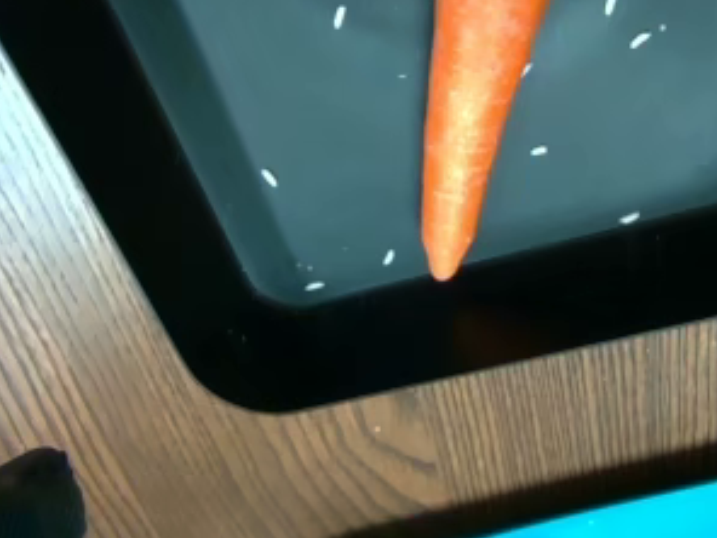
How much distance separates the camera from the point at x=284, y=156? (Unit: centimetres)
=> 23.7 centimetres from the camera.
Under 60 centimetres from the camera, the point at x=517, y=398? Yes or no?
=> Yes.
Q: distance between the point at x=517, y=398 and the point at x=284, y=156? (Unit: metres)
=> Around 0.125 metres.
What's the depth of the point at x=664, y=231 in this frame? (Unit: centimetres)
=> I'd say 23.7 centimetres.
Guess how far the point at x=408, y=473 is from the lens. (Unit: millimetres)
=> Estimated at 314 millimetres.
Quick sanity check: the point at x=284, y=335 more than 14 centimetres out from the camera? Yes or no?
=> Yes.
